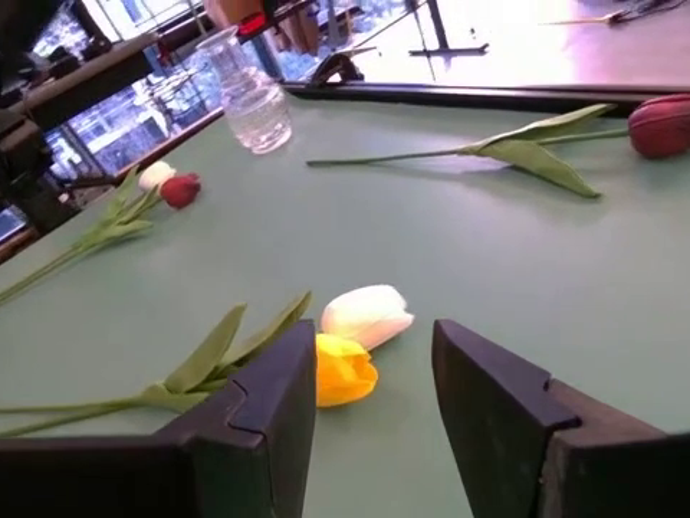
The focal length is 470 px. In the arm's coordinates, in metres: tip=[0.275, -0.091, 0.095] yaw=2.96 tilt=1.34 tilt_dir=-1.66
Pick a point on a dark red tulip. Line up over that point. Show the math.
Dark red tulip: at (676, 123)
Going straight down, the gripper lands: below the image
Gap right in the image ≈ 0.158 m
Gap up in the image ≈ 0.172 m
Image right, in the arm's axes = (cos(yaw), sin(yaw)) = (cos(2.96), sin(2.96)) = (-0.984, 0.181)
Image up, in the arm's axes = (-sin(yaw), cos(yaw)) = (-0.181, -0.984)
Move = gap right · image right + gap up · image up = 0.158 · (-0.984, 0.181) + 0.172 · (-0.181, -0.984) = (-0.187, -0.141) m
Target = tip + move = (0.275, -0.091) + (-0.187, -0.141) = (0.088, -0.232) m
Distance to move = √((-0.187)² + (-0.141)²) = 0.234 m
Lined up before moving (within 0.02 m)? 0.234 ≥ 0.02, so no
